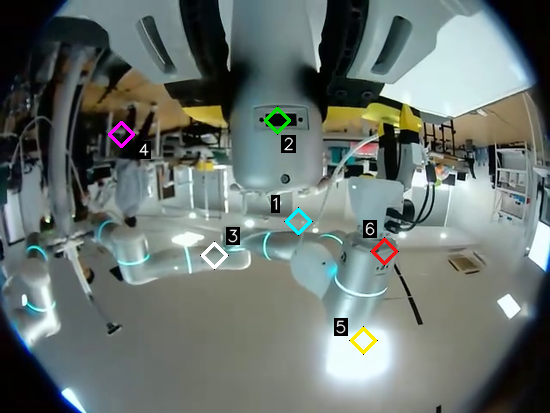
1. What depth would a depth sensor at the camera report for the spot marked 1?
4.87 m from the camera.
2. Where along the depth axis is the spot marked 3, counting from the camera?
Roughly 0.59 m.
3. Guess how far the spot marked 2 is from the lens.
0.08 m, roughly.
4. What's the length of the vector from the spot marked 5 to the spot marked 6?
That's roughly 1.89 m.
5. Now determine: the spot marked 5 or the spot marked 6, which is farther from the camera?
That's the spot marked 5.
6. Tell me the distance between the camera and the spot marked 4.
I'd say 2.21 m.
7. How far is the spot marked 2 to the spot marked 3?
I'd say 0.59 m.
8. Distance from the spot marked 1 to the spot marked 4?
Looks like 4.60 m.
